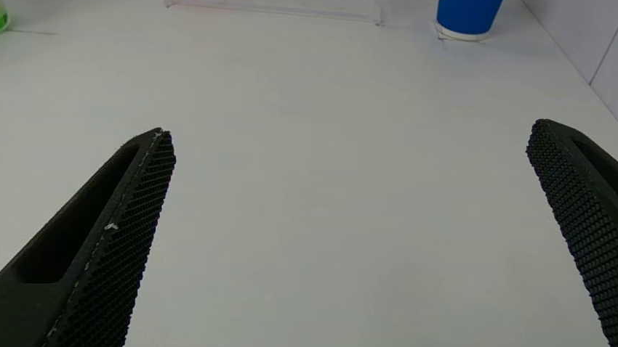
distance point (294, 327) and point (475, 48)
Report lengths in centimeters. 37.2 centimeters
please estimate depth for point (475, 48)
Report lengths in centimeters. 48.6 centimeters
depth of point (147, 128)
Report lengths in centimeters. 34.6 centimeters
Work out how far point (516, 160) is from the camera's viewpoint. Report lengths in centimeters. 34.8 centimeters
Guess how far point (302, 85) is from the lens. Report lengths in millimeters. 406 millimeters
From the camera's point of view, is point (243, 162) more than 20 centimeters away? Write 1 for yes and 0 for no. 1
